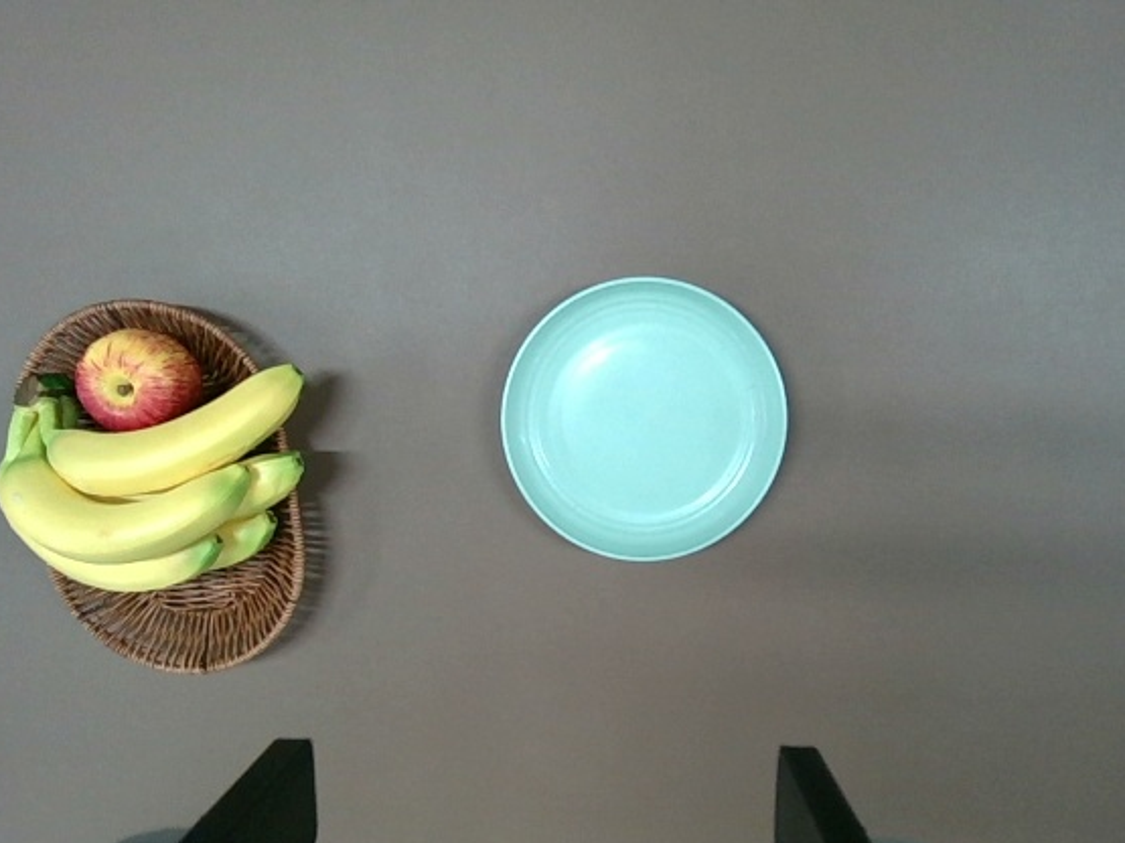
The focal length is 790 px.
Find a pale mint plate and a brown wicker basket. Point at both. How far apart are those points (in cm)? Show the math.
Pale mint plate: at (645, 404), depth ~ 56.4 cm
Brown wicker basket: at (217, 619), depth ~ 61.4 cm
Offset across the image ~ 37.0 cm
Depth offset = 61.4 - 56.4 = 5.0 cm
Distance = sqrt(offset across the image**2 + depth offset**2) = sqrt(37.0**2 + 5.0**2) = 37.3 cm
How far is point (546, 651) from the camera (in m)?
0.615
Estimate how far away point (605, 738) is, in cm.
62.6
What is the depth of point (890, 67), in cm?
51.8
